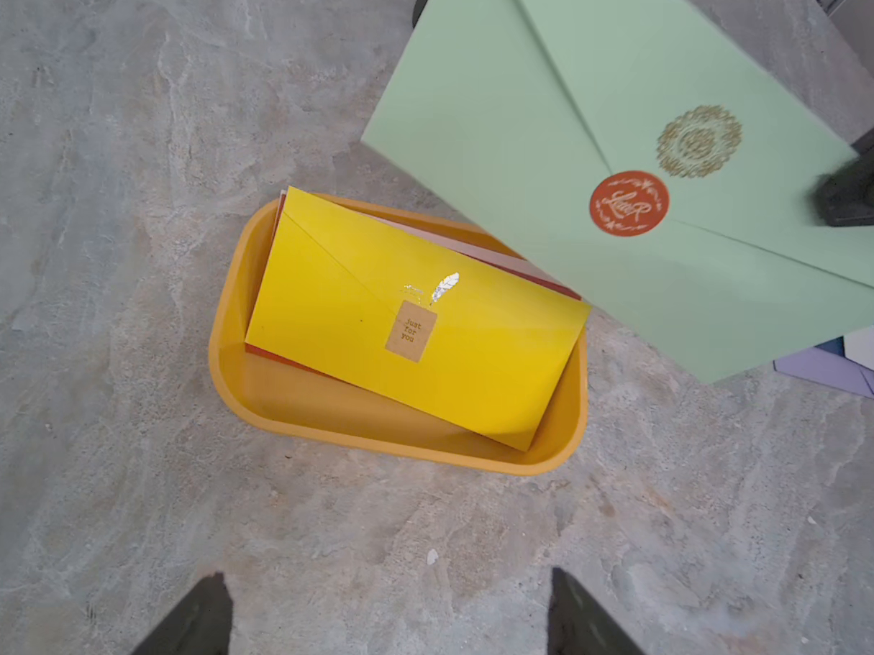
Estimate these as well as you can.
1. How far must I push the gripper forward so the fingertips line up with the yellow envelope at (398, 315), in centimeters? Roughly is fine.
Approx. 23 cm
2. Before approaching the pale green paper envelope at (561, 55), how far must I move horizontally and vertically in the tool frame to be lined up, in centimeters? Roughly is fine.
Right by 6 cm, up by 9 cm
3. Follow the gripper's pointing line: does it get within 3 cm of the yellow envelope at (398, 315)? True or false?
False
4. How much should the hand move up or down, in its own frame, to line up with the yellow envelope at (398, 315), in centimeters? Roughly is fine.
Down by 6 cm
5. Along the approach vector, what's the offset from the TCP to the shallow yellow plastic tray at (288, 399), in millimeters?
Approx. 218 mm
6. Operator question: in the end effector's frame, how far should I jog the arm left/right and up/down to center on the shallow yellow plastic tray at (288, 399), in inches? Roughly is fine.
Left by 3 in, down by 5 in
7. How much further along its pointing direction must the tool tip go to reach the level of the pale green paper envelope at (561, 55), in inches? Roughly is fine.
Approx. 6 in
